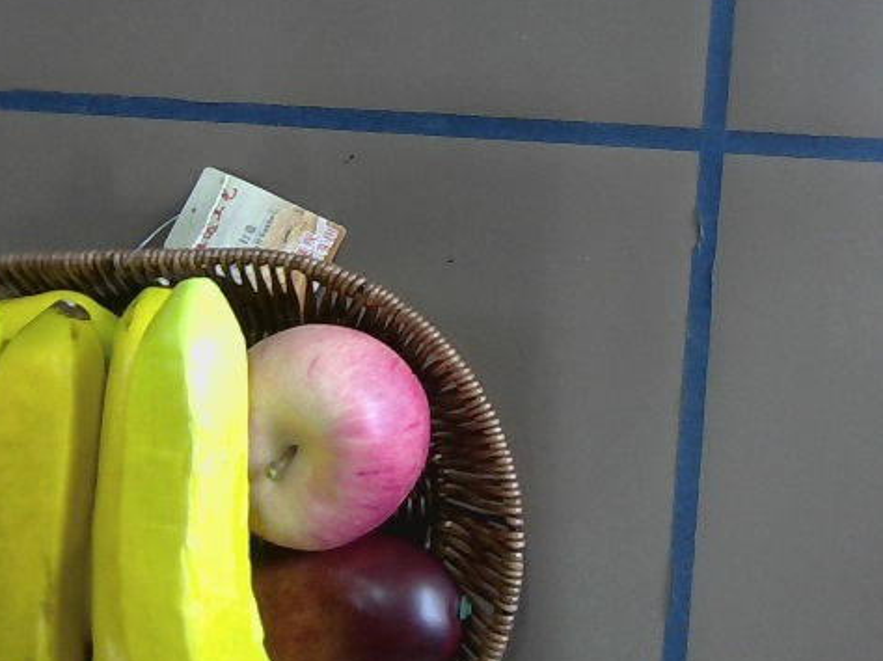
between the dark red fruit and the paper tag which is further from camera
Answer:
paper tag
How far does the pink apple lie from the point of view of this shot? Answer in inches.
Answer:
11.8
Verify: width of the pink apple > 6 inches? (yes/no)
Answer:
no
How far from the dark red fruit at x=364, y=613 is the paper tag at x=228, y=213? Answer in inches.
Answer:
7.1
